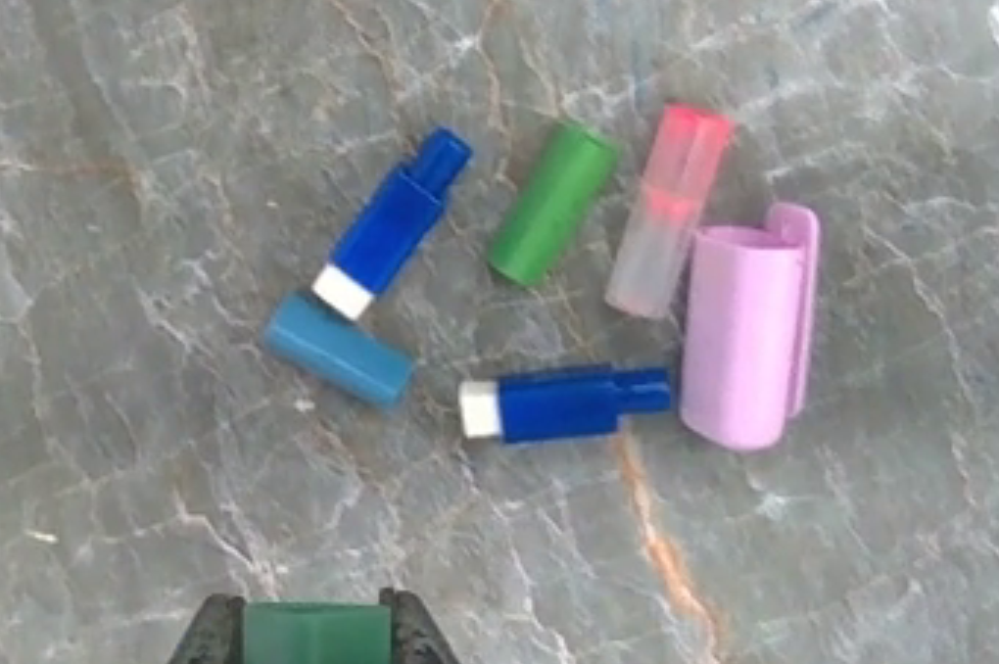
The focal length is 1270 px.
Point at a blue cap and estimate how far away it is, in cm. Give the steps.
Location: (312, 339)
Opposite edges: (273, 315), (400, 389)
Span in the image = sqrt((400 - 273)**2 + (389 - 315)**2) = 147 px
Actual span ~ 3.0 cm
Distance = focal length * actual span / span in the image = 1270 * 3.0 / 147 = 25.9 cm
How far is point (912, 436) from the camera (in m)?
0.254
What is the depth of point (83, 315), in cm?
27.6
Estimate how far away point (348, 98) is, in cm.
25.0
